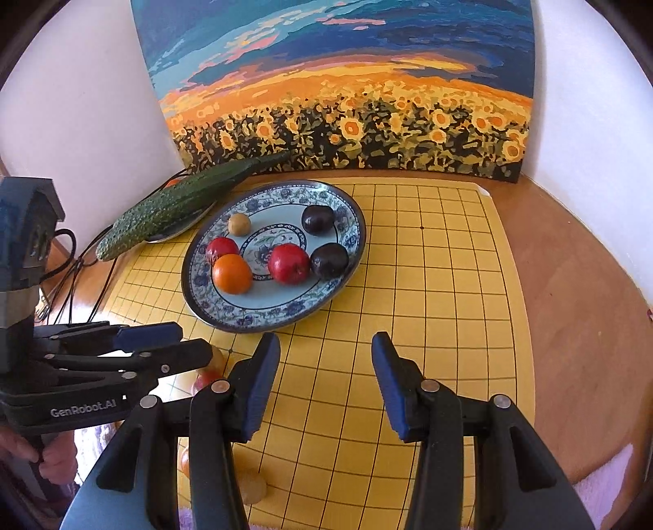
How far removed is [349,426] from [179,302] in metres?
0.19

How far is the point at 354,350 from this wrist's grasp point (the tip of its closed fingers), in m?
0.04

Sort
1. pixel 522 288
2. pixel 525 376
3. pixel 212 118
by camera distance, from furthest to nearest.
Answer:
pixel 212 118 → pixel 522 288 → pixel 525 376

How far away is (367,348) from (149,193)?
47.1 centimetres

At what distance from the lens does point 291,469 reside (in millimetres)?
122

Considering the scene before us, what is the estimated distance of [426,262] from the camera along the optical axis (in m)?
0.20

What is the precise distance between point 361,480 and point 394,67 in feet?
1.14

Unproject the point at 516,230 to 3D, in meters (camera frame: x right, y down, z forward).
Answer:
(0.192, -0.045, 0.202)

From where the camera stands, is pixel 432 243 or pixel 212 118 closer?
pixel 432 243

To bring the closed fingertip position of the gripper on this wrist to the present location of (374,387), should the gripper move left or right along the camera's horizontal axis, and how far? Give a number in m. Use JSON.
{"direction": "right", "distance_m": 0.028}

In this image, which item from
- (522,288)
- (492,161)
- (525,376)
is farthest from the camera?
(492,161)

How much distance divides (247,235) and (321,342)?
13.7cm

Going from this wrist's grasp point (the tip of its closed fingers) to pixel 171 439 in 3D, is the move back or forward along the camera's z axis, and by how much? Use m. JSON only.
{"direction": "back", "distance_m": 0.072}

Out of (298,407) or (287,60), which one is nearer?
(298,407)

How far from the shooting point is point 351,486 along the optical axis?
0.363 ft

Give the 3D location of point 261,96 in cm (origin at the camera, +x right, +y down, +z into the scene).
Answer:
(-8.0, -21.3, 23.7)

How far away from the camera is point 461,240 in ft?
0.66

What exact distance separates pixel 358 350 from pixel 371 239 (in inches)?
3.99

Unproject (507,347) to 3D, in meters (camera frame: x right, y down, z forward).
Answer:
(0.128, 0.053, 0.141)

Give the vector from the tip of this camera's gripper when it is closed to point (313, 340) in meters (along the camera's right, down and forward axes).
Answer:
(-0.012, 0.011, 0.045)

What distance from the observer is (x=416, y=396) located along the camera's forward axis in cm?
7.2

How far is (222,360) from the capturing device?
0.16 metres

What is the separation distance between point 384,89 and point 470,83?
0.317 ft

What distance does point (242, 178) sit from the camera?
0.26 metres

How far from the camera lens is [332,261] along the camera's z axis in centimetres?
17.8

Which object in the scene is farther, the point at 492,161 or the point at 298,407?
the point at 492,161

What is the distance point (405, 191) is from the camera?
252 mm
